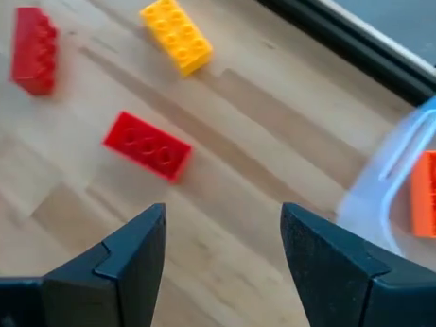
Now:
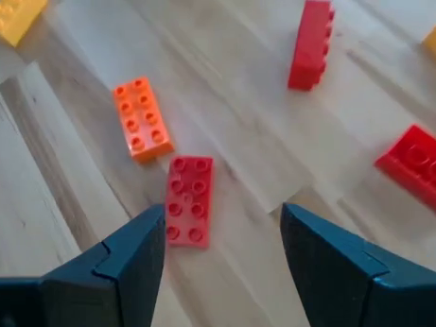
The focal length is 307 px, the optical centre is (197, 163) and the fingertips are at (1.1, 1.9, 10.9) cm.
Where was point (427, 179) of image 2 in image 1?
[137, 156]
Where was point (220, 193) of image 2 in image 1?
out of view
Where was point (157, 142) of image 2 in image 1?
out of view
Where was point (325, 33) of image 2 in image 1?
[39, 41]
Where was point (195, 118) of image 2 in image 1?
out of view
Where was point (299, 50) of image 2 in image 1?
[16, 62]
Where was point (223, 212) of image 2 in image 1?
out of view
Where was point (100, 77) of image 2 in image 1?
out of view
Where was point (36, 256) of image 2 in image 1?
out of view
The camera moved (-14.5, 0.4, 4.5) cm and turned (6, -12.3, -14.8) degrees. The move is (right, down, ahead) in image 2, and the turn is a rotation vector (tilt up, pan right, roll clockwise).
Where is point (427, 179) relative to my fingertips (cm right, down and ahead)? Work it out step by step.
Match in image 1: (137, 156)
Lens distortion: small
With the camera's turn undone = (137, 156) rotated by (-6, 12.3, 14.8) degrees = (203, 181)
Shift in x = 203 − 427 = -224 px
Pixels from centre = 203 − 197 = 6 px
Depth = (focal length × move right − pixels from centre × move ahead) ÷ shift = (307 × (-14.5) − 6 × 4.5) ÷ (-224) = (-4451.5 − 27) ÷ (-224) = -4478.5 ÷ (-224) = 20.0 cm
Right of the camera ≈ 15.2 cm
Down from the camera ≈ 1.0 cm
Offset = (right, down, depth) − fingertips = (15.2, 1.0, 20.0) − (1.1, 1.9, 10.9) = (14.1, -0.9, 9.1) cm
Between the fingers? no
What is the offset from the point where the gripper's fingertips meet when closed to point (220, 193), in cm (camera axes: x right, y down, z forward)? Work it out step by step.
Match in image 1: out of view, so can't triangulate
Estimated depth ≈ 23.4 cm
Right of the camera = (x − centre x) × depth ÷ focal length = (220 − 197) × 23.4 ÷ 307 = 1.8 cm
Down from the camera = (y − centre y) × depth ÷ focal length = (193 − 163) × 23.4 ÷ 307 = 2.3 cm
Offset = (right, down, depth) − fingertips = (1.8, 2.3, 23.4) − (1.1, 1.9, 10.9) = (0.7, 0.4, 12.5) cm
Between the fingers? no
